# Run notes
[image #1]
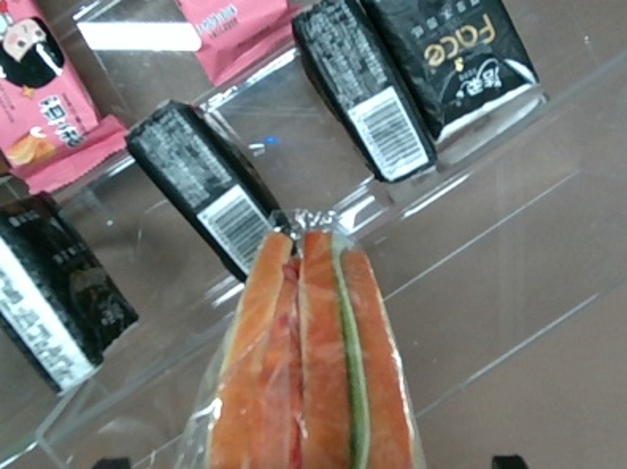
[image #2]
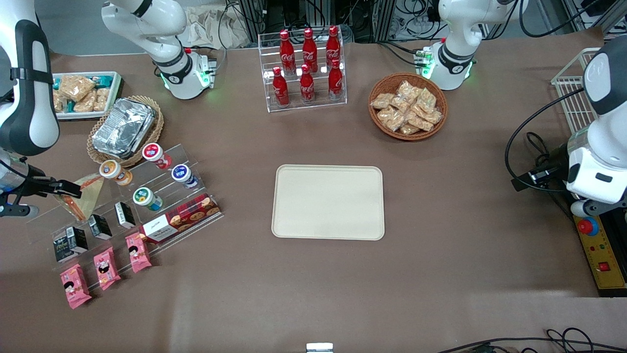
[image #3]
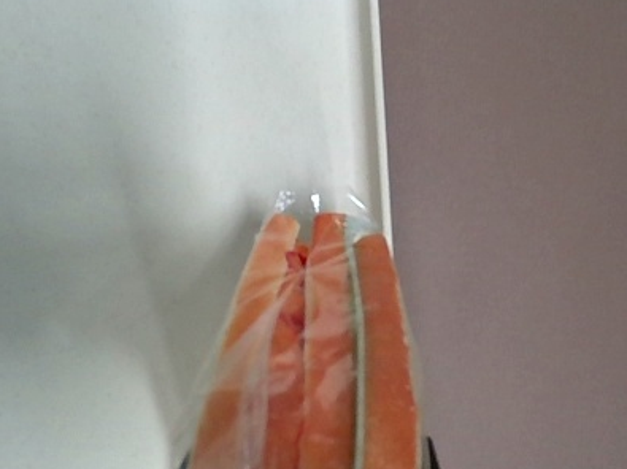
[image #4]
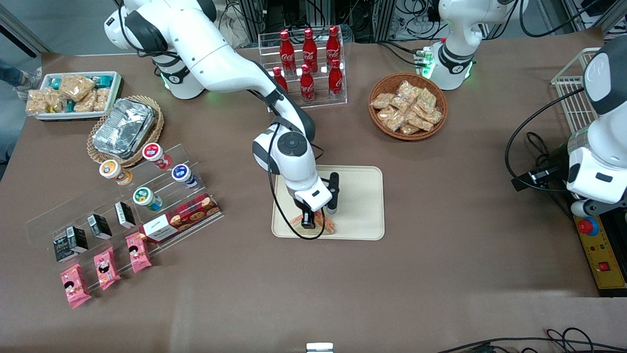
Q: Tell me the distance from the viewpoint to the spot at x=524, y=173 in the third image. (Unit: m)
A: 0.253
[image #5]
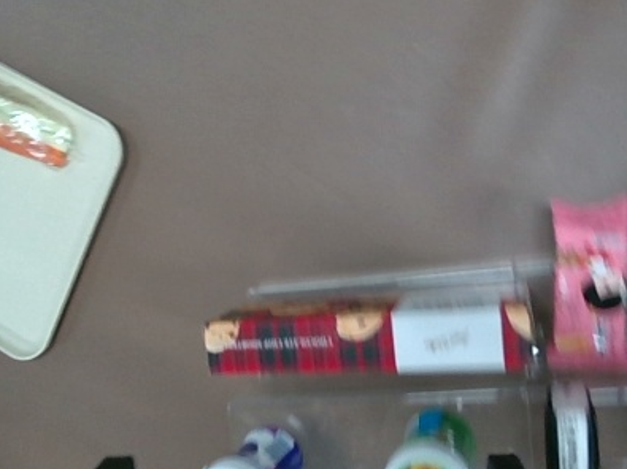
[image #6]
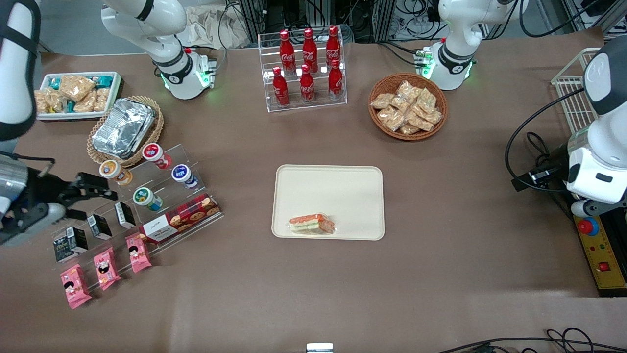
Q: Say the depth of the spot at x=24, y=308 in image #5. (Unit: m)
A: 0.646
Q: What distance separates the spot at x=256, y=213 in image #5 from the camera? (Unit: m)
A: 0.567
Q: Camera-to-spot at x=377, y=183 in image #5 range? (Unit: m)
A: 0.531
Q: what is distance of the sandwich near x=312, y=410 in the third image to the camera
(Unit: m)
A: 0.128
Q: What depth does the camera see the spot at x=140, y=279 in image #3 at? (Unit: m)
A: 0.219
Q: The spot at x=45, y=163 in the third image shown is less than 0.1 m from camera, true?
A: no
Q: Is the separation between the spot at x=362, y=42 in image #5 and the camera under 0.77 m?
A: yes
